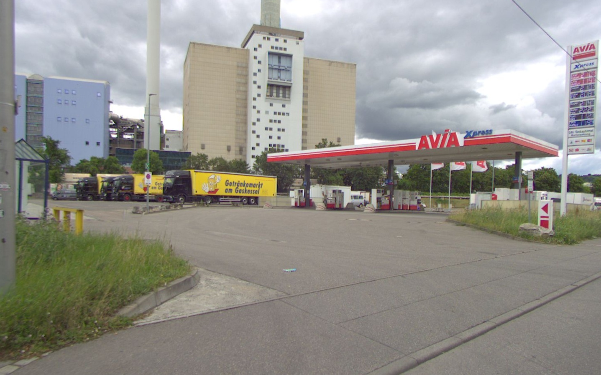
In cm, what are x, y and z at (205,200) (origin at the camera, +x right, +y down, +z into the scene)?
(-1162, 150, 4983)

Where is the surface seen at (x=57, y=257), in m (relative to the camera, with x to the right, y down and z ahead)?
(-3.10, 0.86, 5.06)

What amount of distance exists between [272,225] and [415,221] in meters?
8.07

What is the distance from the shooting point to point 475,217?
21.0 meters

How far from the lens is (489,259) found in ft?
34.2

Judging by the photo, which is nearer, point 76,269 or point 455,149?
point 76,269

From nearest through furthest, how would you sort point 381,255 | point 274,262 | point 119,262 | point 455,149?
1. point 119,262
2. point 274,262
3. point 381,255
4. point 455,149

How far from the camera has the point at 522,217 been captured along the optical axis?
62.3 ft

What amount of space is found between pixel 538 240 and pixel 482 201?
10.2 metres

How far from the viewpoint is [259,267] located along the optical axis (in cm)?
801

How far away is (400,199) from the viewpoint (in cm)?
3894

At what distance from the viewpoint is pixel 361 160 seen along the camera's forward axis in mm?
43639

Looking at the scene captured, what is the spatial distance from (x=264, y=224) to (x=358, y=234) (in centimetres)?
589

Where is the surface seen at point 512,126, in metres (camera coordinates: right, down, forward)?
(13.07, -3.60, 26.87)

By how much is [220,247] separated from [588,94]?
915 inches

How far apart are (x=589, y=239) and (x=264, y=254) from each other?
44.5 ft

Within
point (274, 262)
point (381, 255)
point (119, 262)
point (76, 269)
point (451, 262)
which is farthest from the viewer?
point (381, 255)

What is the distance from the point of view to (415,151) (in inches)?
1371

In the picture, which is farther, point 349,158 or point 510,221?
point 349,158

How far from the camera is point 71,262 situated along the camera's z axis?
16.1 feet

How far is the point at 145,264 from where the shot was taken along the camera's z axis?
6285mm

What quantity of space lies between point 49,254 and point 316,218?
65.2 feet

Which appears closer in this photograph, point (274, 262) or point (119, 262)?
point (119, 262)
